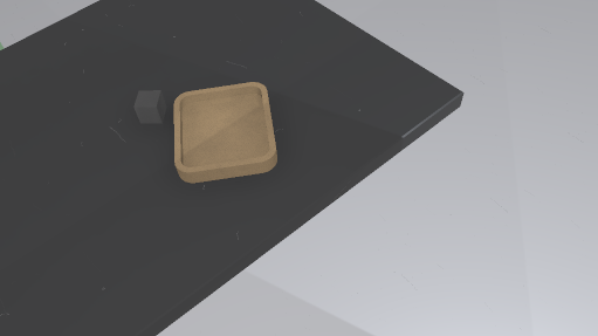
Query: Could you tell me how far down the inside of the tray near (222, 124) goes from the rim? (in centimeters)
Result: 1.3
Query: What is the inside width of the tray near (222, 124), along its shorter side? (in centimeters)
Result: 11.2
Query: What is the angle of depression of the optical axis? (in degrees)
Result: 51
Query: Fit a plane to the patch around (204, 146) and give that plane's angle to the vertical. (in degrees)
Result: 90
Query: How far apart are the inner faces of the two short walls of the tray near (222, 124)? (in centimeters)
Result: 12.8
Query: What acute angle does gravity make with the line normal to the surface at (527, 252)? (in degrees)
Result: 0
